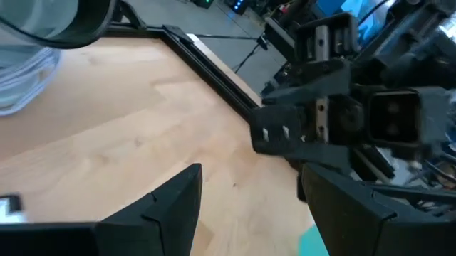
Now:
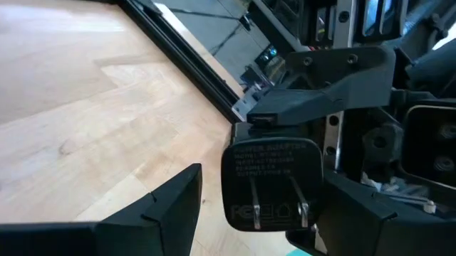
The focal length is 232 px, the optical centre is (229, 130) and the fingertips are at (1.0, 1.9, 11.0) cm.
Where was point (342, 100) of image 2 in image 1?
[318, 92]
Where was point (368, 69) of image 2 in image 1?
[333, 73]
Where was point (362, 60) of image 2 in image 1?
[331, 68]
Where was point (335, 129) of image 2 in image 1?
[322, 113]
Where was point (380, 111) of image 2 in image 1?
[349, 99]
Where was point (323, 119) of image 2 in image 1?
[314, 107]
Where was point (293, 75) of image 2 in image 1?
[292, 81]
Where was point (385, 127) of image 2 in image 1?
[351, 109]
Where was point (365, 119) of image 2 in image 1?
[340, 105]
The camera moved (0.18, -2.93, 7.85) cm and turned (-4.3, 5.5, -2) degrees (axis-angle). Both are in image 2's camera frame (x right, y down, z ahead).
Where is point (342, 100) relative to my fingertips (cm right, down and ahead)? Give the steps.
Same point in image 1: (318, 92)
Lens distortion: small
Without the rotation = (318, 92) rotated by (4.3, -5.5, 2) degrees = (296, 78)
Shift in x = 296 - 342 = -46 px
Pixels from centre = 296 - 229 = 67 px
Depth = (focal length × move right - pixels from centre × move ahead) / shift = (232 × 0.18 - 67 × 7.85) / (-46) = (41.76 - 525.95) / (-46) = -484.19 / (-46) = 10.5 cm
Right of the camera = (x - centre x) × depth / focal length = (342 - 229) × 10.5 / 232 = 5.1 cm
Down from the camera = (y - centre y) × depth / focal length = (100 - 130) × 10.5 / 232 = -1.4 cm
Offset = (right, down, depth) - fingertips = (5.1, -1.4, 10.5) - (1.0, 1.9, 11.0) = (4.1, -3.3, -0.5) cm
Is that point where the fingertips would close? no
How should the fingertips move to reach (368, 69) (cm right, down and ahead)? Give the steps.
Same point in image 1: (333, 73)
Lens distortion: small
Without the rotation = (333, 73) rotated by (4.3, -5.5, 2) degrees = (311, 60)
Shift in x = 311 - 368 = -57 px
Pixels from centre = 311 - 229 = 82 px
Depth = (focal length × move right - pixels from centre × move ahead) / shift = (232 × 0.18 - 82 × 7.85) / (-57) = (41.76 - 643.7) / (-57) = -601.94 / (-57) = 10.6 cm
Right of the camera = (x - centre x) × depth / focal length = (368 - 229) × 10.6 / 232 = 6.4 cm
Down from the camera = (y - centre y) × depth / focal length = (69 - 130) × 10.6 / 232 = -2.8 cm
Offset = (right, down, depth) - fingertips = (6.4, -2.8, 10.6) - (1.0, 1.9, 11.0) = (5.4, -4.7, -0.4) cm
Is that point where the fingertips would close? no
